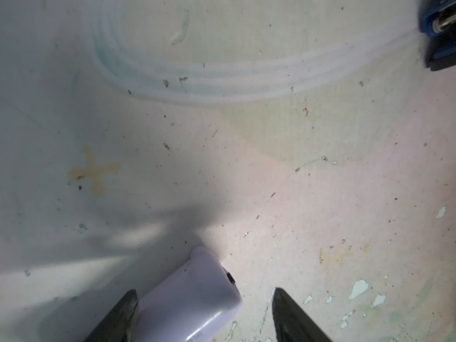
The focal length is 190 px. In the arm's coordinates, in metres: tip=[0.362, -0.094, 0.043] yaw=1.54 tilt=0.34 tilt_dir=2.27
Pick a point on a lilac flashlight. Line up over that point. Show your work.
Lilac flashlight: at (189, 298)
Going straight down, the gripper lands at: (205, 291)
Offset right in the image ≈ -0.008 m
Offset up in the image ≈ -0.003 m
Image right, in the arm's axes = (cos(yaw), sin(yaw)) = (cos(1.54), sin(1.54)) = (0.031, 1.000)
Image up, in the arm's axes = (-sin(yaw), cos(yaw)) = (-1.000, 0.031)
Move = offset right * image right + offset up * image up = -0.008 * (0.031, 1.000) + (-0.003) * (-1.000, 0.031) = (0.003, -0.008) m
Target = tip + move = (0.362, -0.094) + (0.003, -0.008) = (0.365, -0.102) m
Distance to move = sqrt(0.003^2 + (-0.008)^2) = 0.009 m
Already lined up (within 0.02 m)? 0.009 < 0.02, so yes
